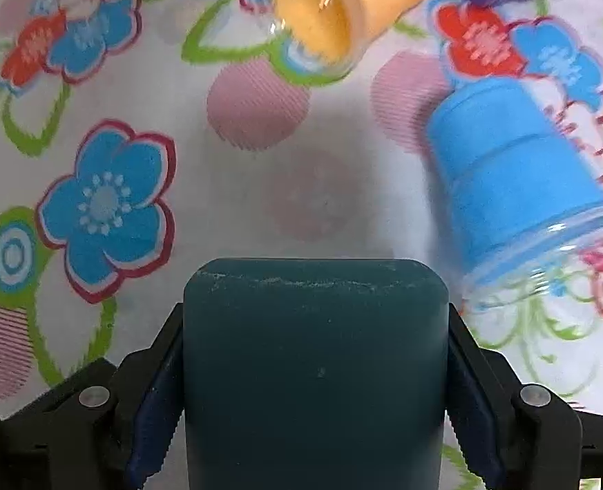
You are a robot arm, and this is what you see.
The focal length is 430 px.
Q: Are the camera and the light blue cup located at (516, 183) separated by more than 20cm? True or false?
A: False.
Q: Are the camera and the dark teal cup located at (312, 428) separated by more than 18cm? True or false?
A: False.
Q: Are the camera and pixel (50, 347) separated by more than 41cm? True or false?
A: False.
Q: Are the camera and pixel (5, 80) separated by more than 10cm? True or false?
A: True.
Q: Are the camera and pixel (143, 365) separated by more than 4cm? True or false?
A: True.
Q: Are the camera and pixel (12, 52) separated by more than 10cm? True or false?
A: True.
